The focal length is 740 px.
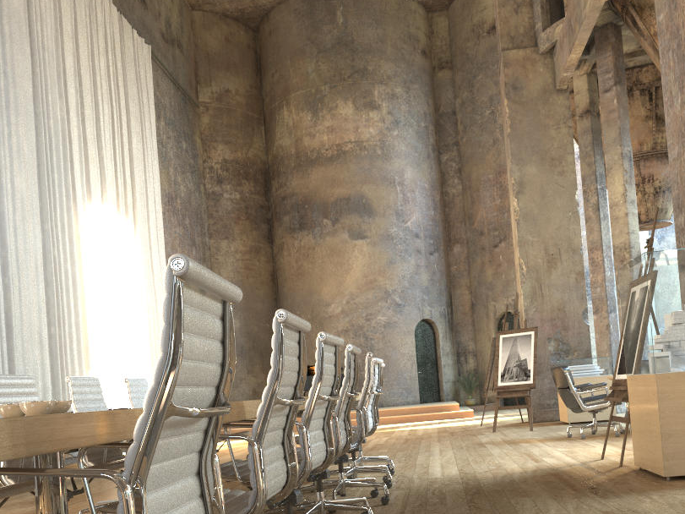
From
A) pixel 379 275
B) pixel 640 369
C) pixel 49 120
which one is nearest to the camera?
pixel 49 120

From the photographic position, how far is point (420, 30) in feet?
72.3

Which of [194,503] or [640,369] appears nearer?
[194,503]

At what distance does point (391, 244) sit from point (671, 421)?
15.3 metres

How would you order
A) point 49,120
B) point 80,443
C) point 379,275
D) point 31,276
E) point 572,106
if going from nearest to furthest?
point 80,443 → point 31,276 → point 49,120 → point 572,106 → point 379,275

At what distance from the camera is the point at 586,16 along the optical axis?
35.5 ft

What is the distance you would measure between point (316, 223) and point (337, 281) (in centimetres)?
170

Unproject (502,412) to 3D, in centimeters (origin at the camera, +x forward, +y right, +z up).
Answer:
(1797, 397, -381)

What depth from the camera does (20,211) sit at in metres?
10.9

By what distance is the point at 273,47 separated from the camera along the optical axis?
21940 mm

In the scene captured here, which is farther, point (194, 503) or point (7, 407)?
point (7, 407)

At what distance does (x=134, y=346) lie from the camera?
1412 centimetres

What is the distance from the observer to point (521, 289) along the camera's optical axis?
505 inches

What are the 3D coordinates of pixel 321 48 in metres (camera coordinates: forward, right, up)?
(20.97, -0.54, 5.45)

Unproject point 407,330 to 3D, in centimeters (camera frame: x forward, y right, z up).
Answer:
(1966, 173, -195)

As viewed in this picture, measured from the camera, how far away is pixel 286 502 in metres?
3.13

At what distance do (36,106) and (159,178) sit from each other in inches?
201

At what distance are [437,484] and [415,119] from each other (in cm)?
1660

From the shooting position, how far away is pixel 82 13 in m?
14.1

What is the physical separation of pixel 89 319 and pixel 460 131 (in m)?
12.9

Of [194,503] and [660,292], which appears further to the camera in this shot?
[660,292]

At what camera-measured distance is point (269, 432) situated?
2.32m

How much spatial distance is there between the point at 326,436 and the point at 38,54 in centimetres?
1057
